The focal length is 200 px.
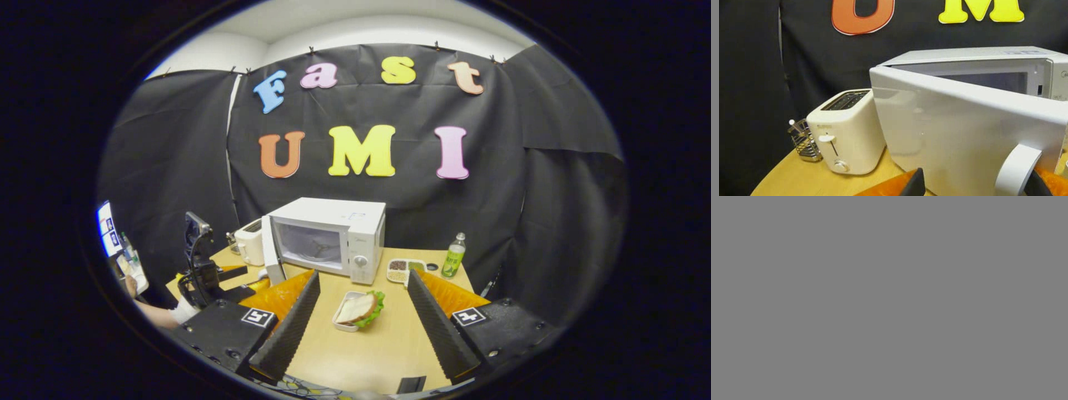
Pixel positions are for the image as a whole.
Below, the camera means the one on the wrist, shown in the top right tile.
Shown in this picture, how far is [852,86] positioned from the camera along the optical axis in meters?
0.753

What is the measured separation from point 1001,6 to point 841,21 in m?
0.612

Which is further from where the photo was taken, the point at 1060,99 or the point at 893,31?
the point at 893,31

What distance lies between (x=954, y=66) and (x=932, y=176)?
7.95 inches

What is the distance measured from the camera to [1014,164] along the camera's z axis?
0.351ft

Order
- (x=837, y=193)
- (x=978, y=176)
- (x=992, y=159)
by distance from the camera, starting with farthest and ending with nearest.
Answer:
(x=837, y=193) → (x=978, y=176) → (x=992, y=159)

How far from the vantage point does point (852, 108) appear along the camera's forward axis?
399mm

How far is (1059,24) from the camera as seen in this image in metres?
0.495

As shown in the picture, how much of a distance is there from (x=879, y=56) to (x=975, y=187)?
0.610 m

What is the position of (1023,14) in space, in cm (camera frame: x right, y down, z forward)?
(45.3, -36.8, 55.1)

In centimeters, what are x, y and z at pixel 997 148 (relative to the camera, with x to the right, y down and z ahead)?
(8.0, 4.8, 13.7)

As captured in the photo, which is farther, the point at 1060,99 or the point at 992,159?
the point at 1060,99

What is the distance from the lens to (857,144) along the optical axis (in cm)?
37.5

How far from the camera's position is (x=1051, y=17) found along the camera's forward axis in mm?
503

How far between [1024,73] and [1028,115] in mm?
251

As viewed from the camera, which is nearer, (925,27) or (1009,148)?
(1009,148)

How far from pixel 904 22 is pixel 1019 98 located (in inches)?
24.71

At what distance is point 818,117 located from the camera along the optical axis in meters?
0.382

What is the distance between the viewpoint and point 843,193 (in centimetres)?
35.5

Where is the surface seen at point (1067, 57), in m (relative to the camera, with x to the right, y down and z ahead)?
(0.309, -0.088, 0.246)

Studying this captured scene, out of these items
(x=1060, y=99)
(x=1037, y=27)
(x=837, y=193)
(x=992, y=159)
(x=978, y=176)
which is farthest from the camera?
(x=1037, y=27)

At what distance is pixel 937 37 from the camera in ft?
2.153

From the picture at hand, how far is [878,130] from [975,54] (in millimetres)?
296
